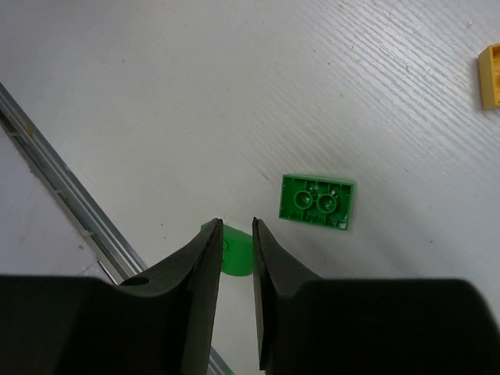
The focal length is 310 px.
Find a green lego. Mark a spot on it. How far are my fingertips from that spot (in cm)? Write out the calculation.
Where the fingertips would meet: at (237, 226), depth: about 14.9 cm
Green lego: at (313, 199), depth: about 20.9 cm
Ahead = object depth - fingertip depth = 20.9 - 14.9 = 6.0 cm
Right of the fingertips: about 5.0 cm
Down from the fingertips: about -1.1 cm
Straight-line distance = sqrt(ahead^2 + right^2 + down^2) = sqrt(6.0^2 + 5.0^2 + (-1.1)^2) = 7.9 cm
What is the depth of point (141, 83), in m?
0.28
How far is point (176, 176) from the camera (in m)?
0.28
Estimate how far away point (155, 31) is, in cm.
26.1
